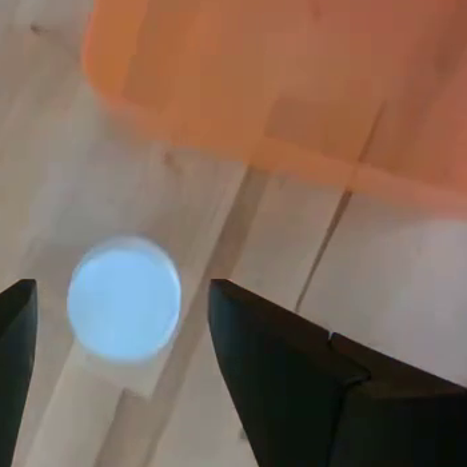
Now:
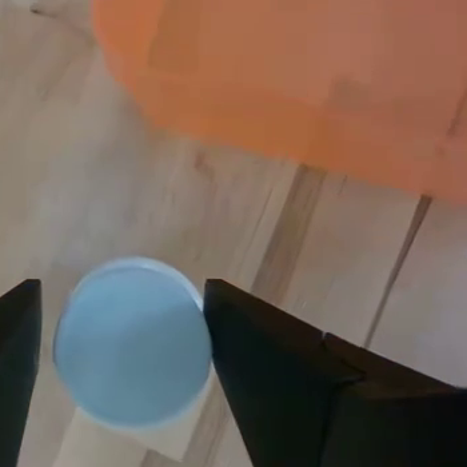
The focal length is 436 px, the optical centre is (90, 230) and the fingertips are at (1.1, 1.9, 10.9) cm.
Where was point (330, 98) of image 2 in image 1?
[269, 119]
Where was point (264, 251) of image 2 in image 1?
[219, 233]
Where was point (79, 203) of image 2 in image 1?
[71, 193]
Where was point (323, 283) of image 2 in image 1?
[265, 258]
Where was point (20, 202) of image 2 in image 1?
[22, 192]
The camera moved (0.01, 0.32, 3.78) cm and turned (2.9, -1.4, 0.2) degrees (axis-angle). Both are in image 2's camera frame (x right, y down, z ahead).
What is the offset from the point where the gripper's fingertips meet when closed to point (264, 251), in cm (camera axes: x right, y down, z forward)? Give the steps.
Same point in image 1: (219, 233)
Lens distortion: small
Corrected for the turn = (219, 233) rotated by (-2.9, 1.4, -0.2) degrees = (231, 255)
Parallax in x = 231 − 264 = -33 px
Pixels from centre = 231 − 90 = 141 px
Depth = (focal length × move right − pixels from centre × move ahead) / parallax = (436 × 0.01 − 141 × 3.78) / (-33) = (4.36 − 532.98) / (-33) = -528.62 / (-33) = 16.0 cm
Right of the camera = (x − centre x) × depth / focal length = (264 − 90) × 16.0 / 436 = 6.4 cm
Down from the camera = (y − centre y) × depth / focal length = (251 − 230) × 16.0 / 436 = 0.8 cm
Offset = (right, down, depth) − fingertips = (6.4, 0.8, 16.0) − (1.1, 1.9, 10.9) = (5.3, -1.1, 5.1) cm
Between the fingers? no
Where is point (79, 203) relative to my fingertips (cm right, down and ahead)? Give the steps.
Same point in image 1: (71, 193)
Lens distortion: small
Corrected for the turn = (71, 193) rotated by (-2.9, 1.4, -0.2) degrees = (82, 215)
Parallax in y = 215 − 203 = 12 px
Pixels from centre = 215 − 230 = -15 px
Depth = (focal length × move down − pixels from centre × move ahead) / parallax = (436 × 0.32 − (-15) × 3.78) / 12 = (139.52 − (-56.7)) / 12 = 196.22 / 12 = 16.4 cm
Right of the camera = (x − centre x) × depth / focal length = (79 − 90) × 16.4 / 436 = -0.4 cm
Down from the camera = (y − centre y) × depth / focal length = (203 − 230) × 16.4 / 436 = -1.0 cm
Offset = (right, down, depth) − fingertips = (-0.4, -1.0, 16.4) − (1.1, 1.9, 10.9) = (-1.5, -2.9, 5.5) cm
Between the fingers? no
